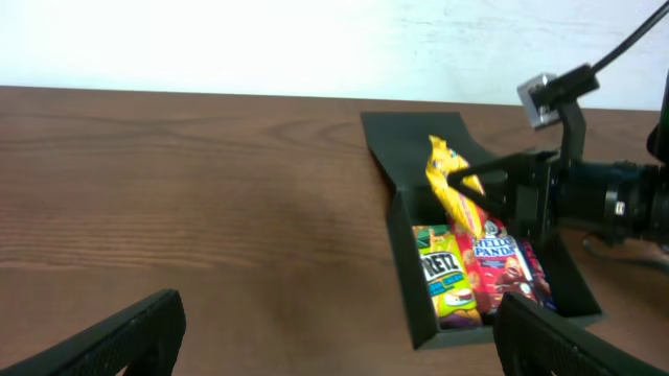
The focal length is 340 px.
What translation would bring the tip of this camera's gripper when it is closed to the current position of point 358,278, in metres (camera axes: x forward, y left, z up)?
(0.355, -0.029, -0.084)

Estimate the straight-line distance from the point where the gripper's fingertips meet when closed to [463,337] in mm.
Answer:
334

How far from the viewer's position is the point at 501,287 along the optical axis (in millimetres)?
411

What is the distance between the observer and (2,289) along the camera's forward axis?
400 mm

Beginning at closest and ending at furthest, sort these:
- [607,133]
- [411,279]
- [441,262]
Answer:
[411,279] < [441,262] < [607,133]

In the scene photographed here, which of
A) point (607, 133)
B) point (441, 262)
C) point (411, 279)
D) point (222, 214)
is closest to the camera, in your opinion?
point (411, 279)

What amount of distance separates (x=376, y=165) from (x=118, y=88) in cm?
52.1

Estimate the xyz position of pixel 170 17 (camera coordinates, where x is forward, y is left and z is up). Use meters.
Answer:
(0.559, 0.276, 0.286)

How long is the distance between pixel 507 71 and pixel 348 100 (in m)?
0.326

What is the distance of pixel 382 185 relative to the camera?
548 mm

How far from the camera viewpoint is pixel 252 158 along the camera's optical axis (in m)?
0.556

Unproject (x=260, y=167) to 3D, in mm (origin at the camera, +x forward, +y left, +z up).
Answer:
(546, 122, 35)

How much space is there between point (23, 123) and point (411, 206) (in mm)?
641

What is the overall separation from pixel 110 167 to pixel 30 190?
0.104 m

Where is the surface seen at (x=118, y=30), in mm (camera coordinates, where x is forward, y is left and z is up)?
(570, 371, 269)

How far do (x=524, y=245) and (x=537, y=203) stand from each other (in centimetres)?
23.7

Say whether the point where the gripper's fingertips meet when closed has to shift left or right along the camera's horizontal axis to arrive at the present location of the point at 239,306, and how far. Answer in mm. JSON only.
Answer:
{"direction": "left", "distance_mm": 118}

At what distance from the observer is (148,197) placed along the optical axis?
49.3 cm

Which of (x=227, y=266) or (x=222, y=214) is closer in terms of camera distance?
(x=227, y=266)

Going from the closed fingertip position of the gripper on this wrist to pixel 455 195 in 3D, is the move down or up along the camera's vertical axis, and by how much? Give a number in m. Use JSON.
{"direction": "up", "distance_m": 0.027}

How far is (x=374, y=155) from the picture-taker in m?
0.561

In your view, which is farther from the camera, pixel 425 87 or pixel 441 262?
pixel 425 87

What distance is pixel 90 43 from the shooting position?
23.00 inches

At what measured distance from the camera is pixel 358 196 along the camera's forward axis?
1.736ft

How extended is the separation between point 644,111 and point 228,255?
0.914 metres

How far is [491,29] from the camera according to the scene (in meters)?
0.610

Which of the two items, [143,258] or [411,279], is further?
[143,258]
